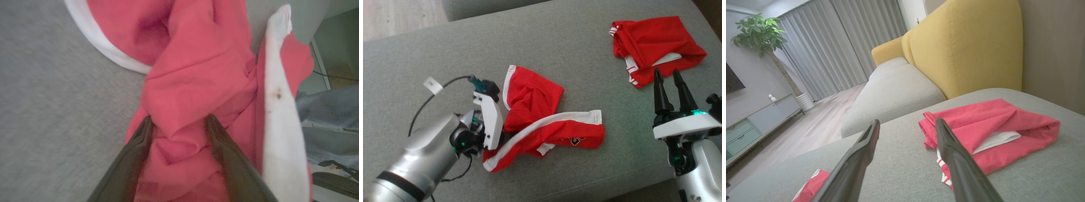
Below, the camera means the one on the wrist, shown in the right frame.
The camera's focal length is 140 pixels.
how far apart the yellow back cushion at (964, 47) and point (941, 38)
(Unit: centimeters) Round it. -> Around 10 cm, point to point.
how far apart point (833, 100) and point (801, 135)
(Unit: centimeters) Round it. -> Around 151 cm, point to point.
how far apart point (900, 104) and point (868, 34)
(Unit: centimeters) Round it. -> Around 341 cm, point to point.
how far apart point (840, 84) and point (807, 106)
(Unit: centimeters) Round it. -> Around 102 cm, point to point.
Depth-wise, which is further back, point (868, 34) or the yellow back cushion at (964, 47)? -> The more distant is point (868, 34).
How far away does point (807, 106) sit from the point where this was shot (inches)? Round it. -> About 124 in.
